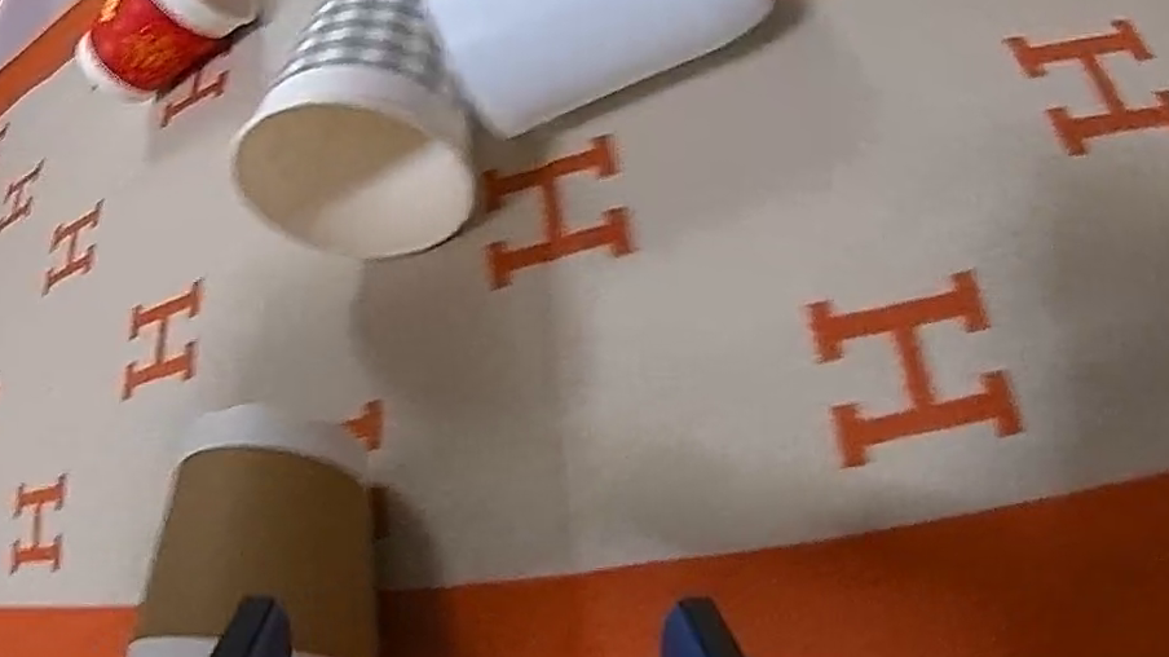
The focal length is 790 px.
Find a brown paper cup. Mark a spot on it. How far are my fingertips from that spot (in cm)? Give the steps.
Where the fingertips would meet: at (481, 623), depth ≈ 12.9 cm
Brown paper cup: at (267, 510), depth ≈ 18.7 cm
Forward = object depth − fingertip depth = 18.7 − 12.9 = 5.8 cm
Right of the fingertips ≈ -5.2 cm
Down from the fingertips ≈ -1.1 cm
Total distance = √(forward² + right² + down²) = √(5.8² + (-5.2)² + (-1.1)²) = 7.9 cm
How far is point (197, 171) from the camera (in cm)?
33.4
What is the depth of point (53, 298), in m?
0.369
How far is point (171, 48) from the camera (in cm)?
33.4
